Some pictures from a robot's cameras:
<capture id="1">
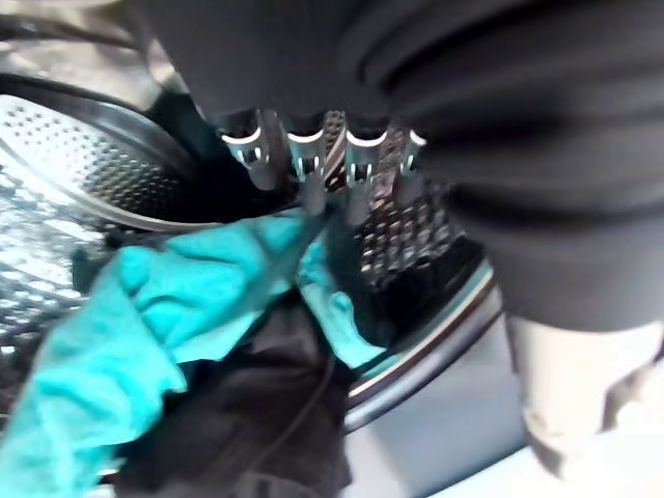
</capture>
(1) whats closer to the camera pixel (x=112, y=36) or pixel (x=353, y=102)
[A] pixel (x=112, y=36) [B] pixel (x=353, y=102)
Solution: B
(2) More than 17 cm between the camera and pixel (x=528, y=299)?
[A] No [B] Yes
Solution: A
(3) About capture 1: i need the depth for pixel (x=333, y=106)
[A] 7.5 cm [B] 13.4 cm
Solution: A
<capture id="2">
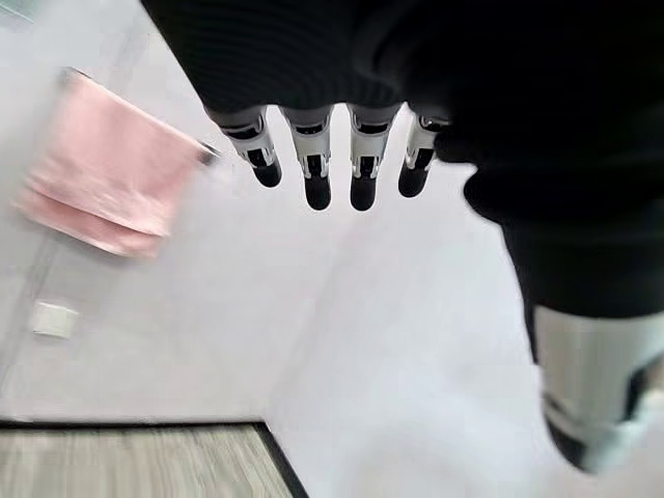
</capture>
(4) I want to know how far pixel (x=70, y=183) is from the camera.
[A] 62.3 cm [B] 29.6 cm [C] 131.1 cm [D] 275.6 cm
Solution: A
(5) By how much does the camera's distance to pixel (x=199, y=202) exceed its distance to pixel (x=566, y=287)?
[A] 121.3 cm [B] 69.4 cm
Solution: B
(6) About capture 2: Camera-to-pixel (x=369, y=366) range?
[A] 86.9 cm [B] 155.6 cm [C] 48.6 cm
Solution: A
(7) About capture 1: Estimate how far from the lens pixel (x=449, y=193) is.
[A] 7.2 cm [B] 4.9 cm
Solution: A
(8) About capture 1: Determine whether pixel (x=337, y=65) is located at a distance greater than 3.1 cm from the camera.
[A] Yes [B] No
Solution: A
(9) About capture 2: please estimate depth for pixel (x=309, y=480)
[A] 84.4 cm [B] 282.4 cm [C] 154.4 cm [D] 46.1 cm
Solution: A
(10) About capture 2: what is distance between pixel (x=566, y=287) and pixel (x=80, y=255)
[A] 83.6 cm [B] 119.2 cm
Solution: A
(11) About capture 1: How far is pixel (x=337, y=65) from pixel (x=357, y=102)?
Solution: 1.0 cm
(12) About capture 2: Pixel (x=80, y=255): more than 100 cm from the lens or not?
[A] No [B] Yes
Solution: A
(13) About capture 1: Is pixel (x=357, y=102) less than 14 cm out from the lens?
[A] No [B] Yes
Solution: B
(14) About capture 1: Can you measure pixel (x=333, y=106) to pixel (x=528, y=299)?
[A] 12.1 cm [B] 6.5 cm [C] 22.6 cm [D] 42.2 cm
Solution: B
